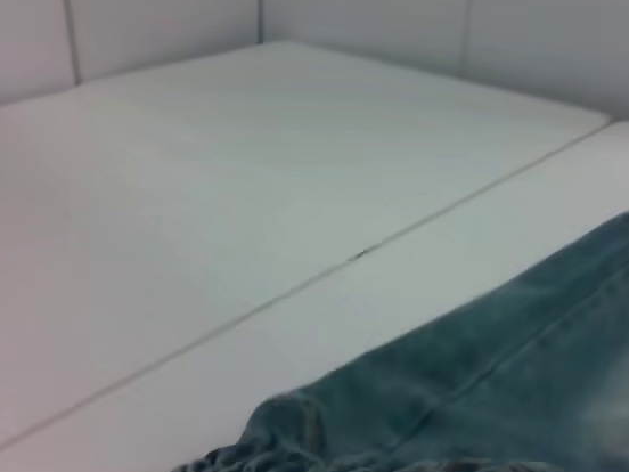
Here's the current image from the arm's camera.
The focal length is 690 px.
How far away does the spot at (112, 27) sit from the point where this was shot, in centimeters?
approximately 96.4 centimeters

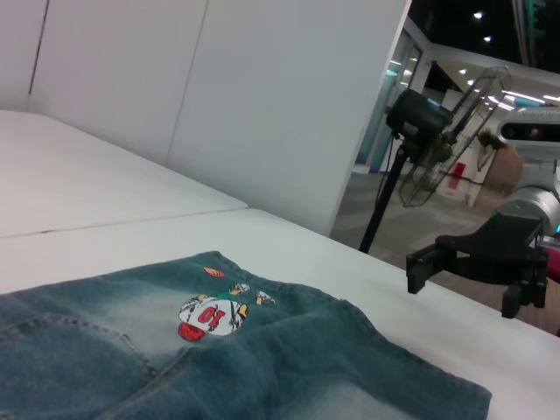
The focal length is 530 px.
How far away does the spot at (507, 230) sit from the point where this was shot, in centimeters?
approximately 52.6 centimeters

